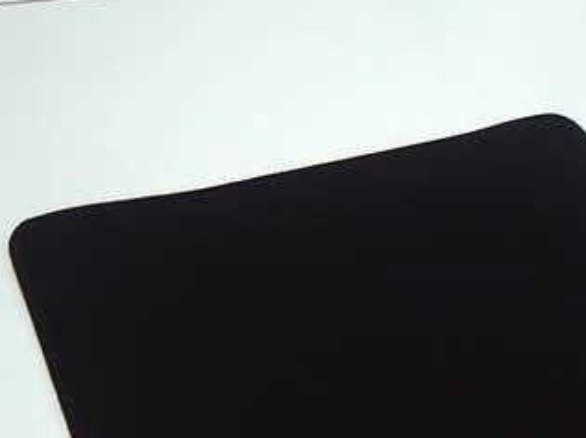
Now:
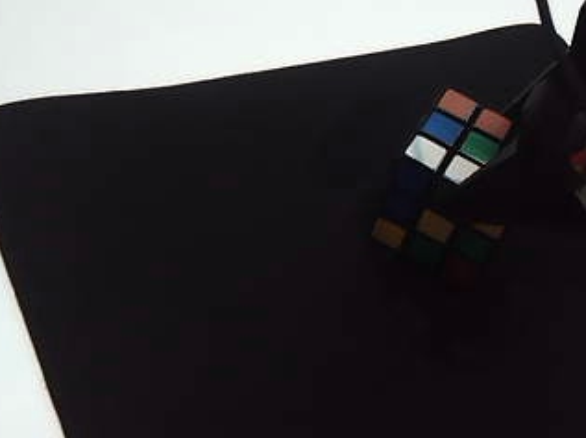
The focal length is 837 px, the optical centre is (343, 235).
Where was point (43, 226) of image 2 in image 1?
[83, 329]
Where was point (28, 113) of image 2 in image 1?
[70, 220]
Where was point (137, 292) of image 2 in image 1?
[172, 392]
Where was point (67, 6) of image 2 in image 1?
[105, 116]
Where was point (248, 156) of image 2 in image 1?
[277, 253]
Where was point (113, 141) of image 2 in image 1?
[149, 243]
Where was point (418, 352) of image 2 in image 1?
out of view
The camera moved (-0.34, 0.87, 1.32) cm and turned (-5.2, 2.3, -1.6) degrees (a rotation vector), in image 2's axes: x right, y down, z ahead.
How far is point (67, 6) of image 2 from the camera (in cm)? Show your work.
Same point in image 1: (105, 116)
Lens distortion: small
Corrected for the turn = (105, 116) rotated by (5.2, -2.3, 1.6) degrees = (68, 28)
Disparity in y = 28 - 6 = 22 px
Pixels from centre = 28 - 235 = -207 px
Depth = (focal length * move down - pixels from centre * move ahead) / disparity = (837 * 0.87 - (-207) * 1.32) / 22 = (728.19 - (-273.24)) / 22 = 1001.43 / 22 = 45.5 cm
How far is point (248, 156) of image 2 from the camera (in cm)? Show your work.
Same point in image 1: (277, 253)
Lens distortion: small
Corrected for the turn = (277, 253) rotated by (5.2, -2.3, 1.6) degrees = (243, 175)
Disparity in y = 175 - 156 = 19 px
Pixels from centre = 175 - 235 = -60 px
Depth = (focal length * move down - pixels from centre * move ahead) / disparity = (837 * 0.87 - (-60) * 1.32) / 19 = (728.19 - (-79.2)) / 19 = 807.39 / 19 = 42.5 cm
